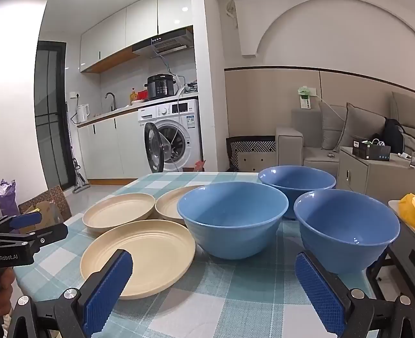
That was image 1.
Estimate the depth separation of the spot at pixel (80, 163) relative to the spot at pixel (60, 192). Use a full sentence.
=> Along the optical axis, the spot at pixel (80, 163) is offset behind the spot at pixel (60, 192) by 36.2 inches.
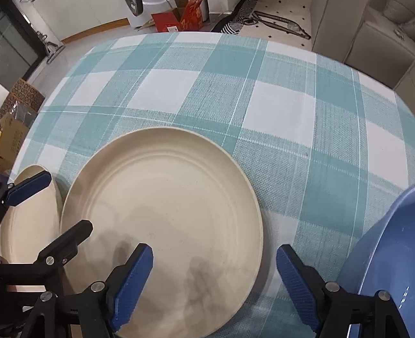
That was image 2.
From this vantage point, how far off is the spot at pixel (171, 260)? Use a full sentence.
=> Looking through the camera, the spot at pixel (171, 260) is about 6.3 inches away.
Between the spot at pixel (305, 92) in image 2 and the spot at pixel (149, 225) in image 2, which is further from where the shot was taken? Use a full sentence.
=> Comparing how far the spot at pixel (149, 225) in image 2 and the spot at pixel (305, 92) in image 2 are from the camera, the farther is the spot at pixel (305, 92) in image 2.
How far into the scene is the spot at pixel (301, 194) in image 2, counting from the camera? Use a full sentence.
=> Seen from the camera, the spot at pixel (301, 194) in image 2 lies at a depth of 6.6 inches.
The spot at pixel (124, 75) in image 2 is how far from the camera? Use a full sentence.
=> The distance between the lens and the spot at pixel (124, 75) in image 2 is 10.5 inches.
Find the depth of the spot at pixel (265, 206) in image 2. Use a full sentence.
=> Along the camera's viewing axis, the spot at pixel (265, 206) in image 2 is 6.6 inches out.
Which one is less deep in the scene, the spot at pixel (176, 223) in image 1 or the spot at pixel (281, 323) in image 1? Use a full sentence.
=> Of the spot at pixel (176, 223) in image 1 and the spot at pixel (281, 323) in image 1, the shallower in depth is the spot at pixel (281, 323) in image 1.
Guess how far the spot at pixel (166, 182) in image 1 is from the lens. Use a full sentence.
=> The distance between the lens and the spot at pixel (166, 182) in image 1 is 27.8 inches.
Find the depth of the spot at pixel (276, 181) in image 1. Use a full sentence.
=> The distance from the camera to the spot at pixel (276, 181) in image 1 is 17.9 inches.
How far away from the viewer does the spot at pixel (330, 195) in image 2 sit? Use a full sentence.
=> The spot at pixel (330, 195) in image 2 appears at a camera distance of 6.4 inches.
